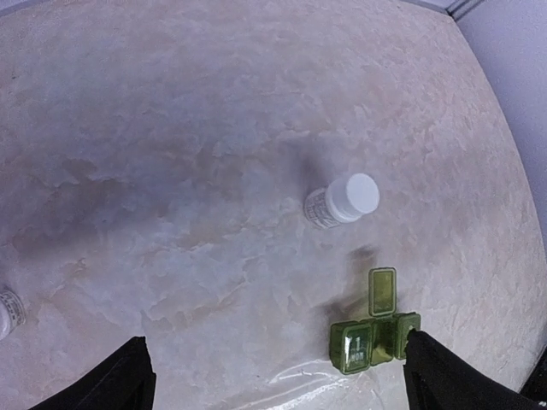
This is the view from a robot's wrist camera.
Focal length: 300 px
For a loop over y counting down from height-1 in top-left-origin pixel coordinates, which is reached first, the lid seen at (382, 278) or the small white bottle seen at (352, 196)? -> The lid
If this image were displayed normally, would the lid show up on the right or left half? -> Right
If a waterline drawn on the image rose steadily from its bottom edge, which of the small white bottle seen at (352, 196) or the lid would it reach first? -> The lid
